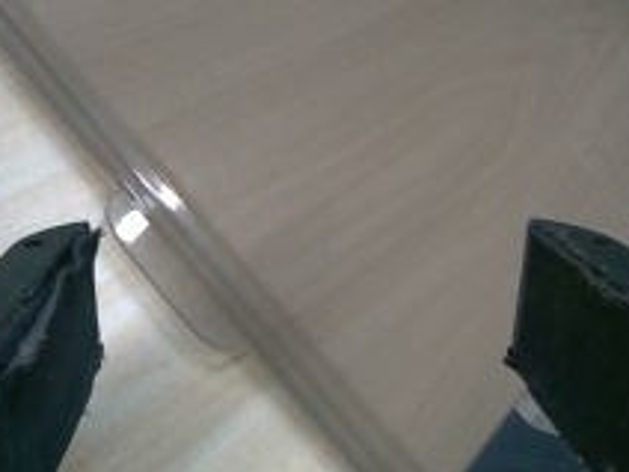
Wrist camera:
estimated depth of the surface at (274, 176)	167 mm
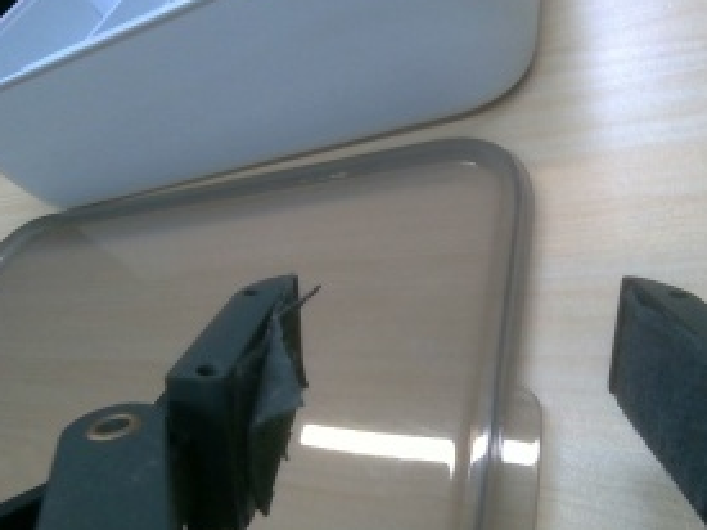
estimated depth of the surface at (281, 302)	92 mm
